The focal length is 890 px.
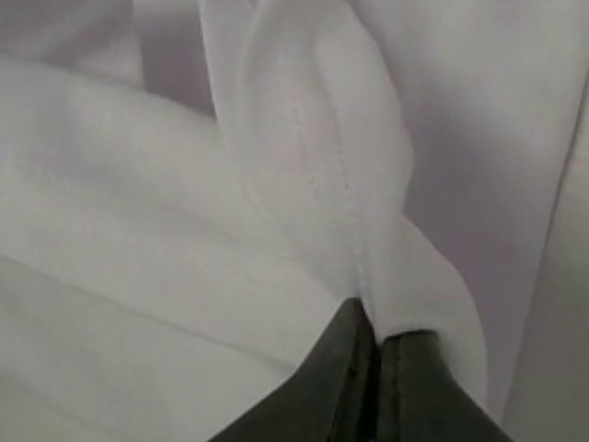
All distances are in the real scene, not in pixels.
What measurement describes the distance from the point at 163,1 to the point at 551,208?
12.7 centimetres

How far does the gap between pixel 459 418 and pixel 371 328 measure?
3.6 centimetres

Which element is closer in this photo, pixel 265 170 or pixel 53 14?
pixel 265 170

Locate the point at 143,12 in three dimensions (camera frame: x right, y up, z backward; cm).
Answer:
(-4.3, 6.1, -26.7)

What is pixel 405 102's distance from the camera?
0.23m

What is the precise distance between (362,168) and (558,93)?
9.2 cm

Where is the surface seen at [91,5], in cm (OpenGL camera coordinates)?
(-4.3, 4.6, -19.7)

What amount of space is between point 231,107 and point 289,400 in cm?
8.0

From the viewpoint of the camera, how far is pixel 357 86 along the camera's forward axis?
0.15m

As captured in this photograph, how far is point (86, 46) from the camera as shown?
20.0cm

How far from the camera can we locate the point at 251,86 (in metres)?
0.16

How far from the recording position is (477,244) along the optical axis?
232 millimetres

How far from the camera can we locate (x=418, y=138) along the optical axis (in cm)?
23.2

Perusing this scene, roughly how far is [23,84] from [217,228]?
0.160 ft

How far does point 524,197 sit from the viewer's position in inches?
8.88

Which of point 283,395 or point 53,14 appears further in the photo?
point 53,14

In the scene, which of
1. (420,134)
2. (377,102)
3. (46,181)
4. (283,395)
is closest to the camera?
(283,395)

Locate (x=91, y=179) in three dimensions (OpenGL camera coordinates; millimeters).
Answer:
(-38, 8, -176)

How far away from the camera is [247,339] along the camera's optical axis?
0.543ft

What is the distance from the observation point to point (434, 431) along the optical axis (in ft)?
0.29

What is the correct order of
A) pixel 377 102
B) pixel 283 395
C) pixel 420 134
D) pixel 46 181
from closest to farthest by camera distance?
1. pixel 283 395
2. pixel 377 102
3. pixel 46 181
4. pixel 420 134

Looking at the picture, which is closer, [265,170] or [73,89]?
[265,170]

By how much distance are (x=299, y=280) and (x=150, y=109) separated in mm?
48
